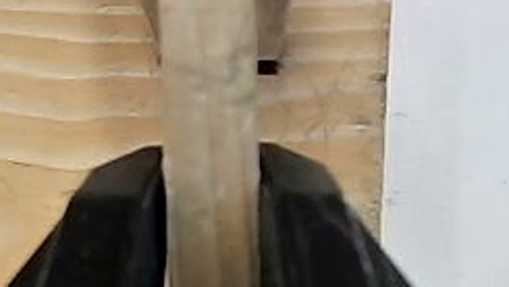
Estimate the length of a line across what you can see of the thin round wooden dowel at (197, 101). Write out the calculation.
Actual size ≈ 1.2 cm
Endpoints: (160, 103), (254, 99)
Apparent size = sqrt((254 - 160)^2 + (103 - 99)^2) = 94 px
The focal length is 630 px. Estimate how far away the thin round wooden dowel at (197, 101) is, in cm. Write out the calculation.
Distance from the camera = focal length * actual size / apparent size = 630 * 1.2 / 94 = 8.0 cm
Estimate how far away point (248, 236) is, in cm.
7.7
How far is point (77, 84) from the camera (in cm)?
15.9
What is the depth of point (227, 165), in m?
0.077
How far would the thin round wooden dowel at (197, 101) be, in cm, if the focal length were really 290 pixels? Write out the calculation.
Distance from the camera = focal length * actual size / apparent size = 290 * 1.2 / 94 = 3.7 cm
